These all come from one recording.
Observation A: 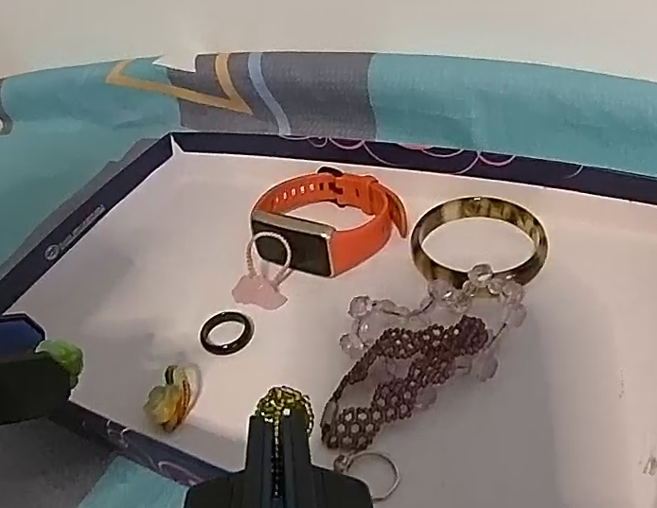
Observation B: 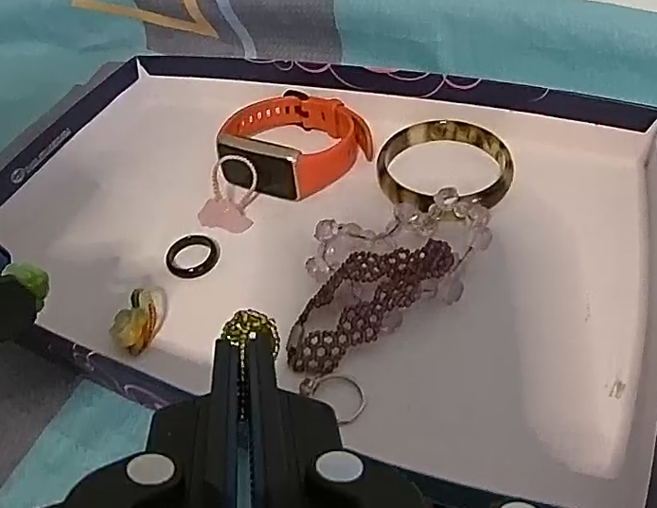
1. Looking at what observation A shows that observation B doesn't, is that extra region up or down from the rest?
up
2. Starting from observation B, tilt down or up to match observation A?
up
